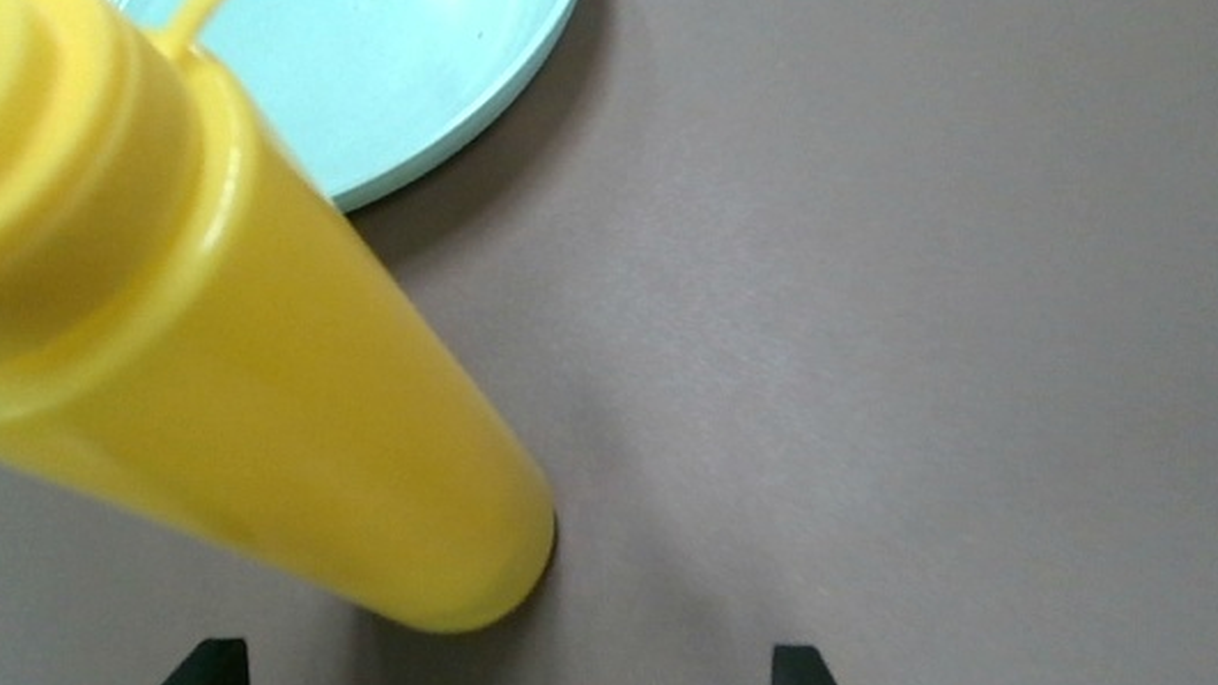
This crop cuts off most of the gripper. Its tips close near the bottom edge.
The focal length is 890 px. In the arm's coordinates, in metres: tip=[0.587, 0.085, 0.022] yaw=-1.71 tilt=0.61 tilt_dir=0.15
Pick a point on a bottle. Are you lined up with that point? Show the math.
Bottle: at (99, 293)
Spot straight below the gripper: (551, 680)
Error right in the image ≈ -0.009 m
Error up in the image ≈ 0.018 m
Image right, in the arm's axes = (cos(yaw), sin(yaw)) = (cos(-1.71), sin(-1.71)) = (-0.139, -0.990)
Image up, in the arm's axes = (-sin(yaw), cos(yaw)) = (0.990, -0.139)
Move = error right × image right + error up × image up = -0.009 × (-0.139, -0.990) + 0.018 × (0.990, -0.139) = (0.019, 0.006) m
Goal = tip + move = (0.587, 0.085) + (0.019, 0.006) = (0.606, 0.091) m
Distance to move = √(0.019² + 0.006²) = 0.01992 m
Lined up (within 0.02 m)? 0.01992 < 0.02, so yes
